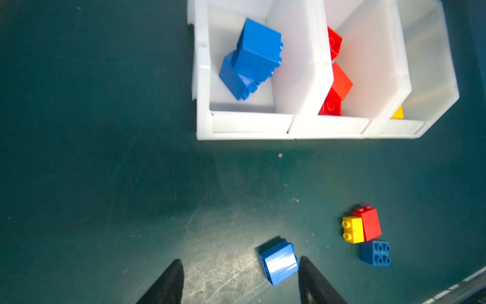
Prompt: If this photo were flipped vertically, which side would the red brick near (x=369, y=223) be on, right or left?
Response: Right.

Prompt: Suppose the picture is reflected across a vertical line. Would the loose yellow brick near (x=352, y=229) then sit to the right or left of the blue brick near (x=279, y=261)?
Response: Left.

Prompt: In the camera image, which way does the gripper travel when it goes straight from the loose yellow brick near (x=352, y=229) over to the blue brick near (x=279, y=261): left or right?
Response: Left.

